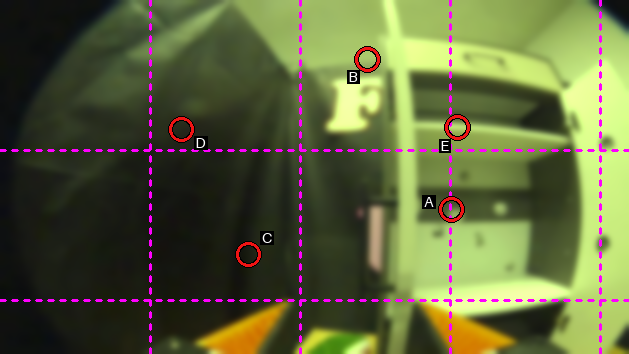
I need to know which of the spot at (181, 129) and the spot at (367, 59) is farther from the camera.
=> The spot at (367, 59)
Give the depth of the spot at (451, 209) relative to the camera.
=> Approximately 60.6cm
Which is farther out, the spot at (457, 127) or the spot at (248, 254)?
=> The spot at (248, 254)
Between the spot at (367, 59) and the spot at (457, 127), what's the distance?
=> Approximately 78.8cm
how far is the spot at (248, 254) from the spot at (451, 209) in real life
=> Approximately 64.4cm
